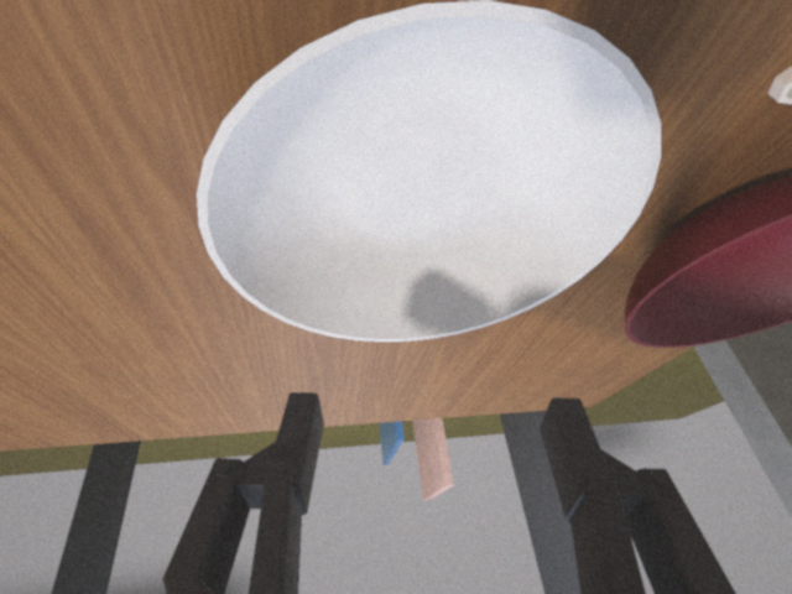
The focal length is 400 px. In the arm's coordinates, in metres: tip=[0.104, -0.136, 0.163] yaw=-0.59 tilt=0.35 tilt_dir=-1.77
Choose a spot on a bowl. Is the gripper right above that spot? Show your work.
Bowl: pixel (428, 171)
Where the gripper would land: (397, 197)
Offset right in the image ≈ 0.014 m
Offset up in the image ≈ 0.014 m
Image right, in the arm's axes = (cos(yaw), sin(yaw)) = (cos(-0.59), sin(-0.59)) = (0.831, -0.556)
Image up, in the arm's axes = (-sin(yaw), cos(yaw)) = (0.556, 0.831)
Move = offset right * image right + offset up * image up = 0.014 * (0.831, -0.556) + 0.014 * (0.556, 0.831) = (0.019, 0.004) m
Target = tip + move = (0.104, -0.136) + (0.019, 0.004) = (0.123, -0.132) m
Distance to move = sqrt(0.019^2 + 0.004^2) = 0.019 m
Lined up (within 0.02 m)? 0.019 < 0.02, so yes
